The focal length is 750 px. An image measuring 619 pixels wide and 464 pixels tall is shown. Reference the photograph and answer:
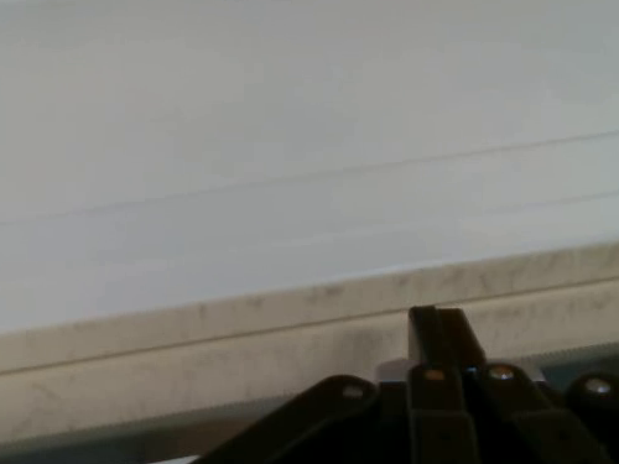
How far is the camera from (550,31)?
0.35m

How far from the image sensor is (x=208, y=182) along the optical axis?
0.27m

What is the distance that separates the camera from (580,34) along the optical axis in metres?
0.34

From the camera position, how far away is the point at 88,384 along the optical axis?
231 mm

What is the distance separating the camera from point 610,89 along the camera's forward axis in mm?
302

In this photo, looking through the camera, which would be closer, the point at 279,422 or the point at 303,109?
the point at 279,422

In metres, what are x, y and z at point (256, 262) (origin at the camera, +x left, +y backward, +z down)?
(0.016, -0.234, 0.010)

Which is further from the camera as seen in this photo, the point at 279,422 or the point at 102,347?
the point at 102,347

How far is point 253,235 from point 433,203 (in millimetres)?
62

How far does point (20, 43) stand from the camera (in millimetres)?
372

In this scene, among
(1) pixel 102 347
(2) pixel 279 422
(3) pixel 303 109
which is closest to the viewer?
(2) pixel 279 422

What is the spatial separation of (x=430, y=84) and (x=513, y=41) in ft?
0.18

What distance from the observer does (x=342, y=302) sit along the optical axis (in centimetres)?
23.0

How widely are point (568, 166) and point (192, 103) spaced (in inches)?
5.99

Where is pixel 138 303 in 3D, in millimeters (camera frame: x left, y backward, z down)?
(51, -223, 21)

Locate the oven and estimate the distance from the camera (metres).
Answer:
(279, 111), 0.305 metres

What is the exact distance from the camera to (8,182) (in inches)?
10.89

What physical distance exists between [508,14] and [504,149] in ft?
0.39
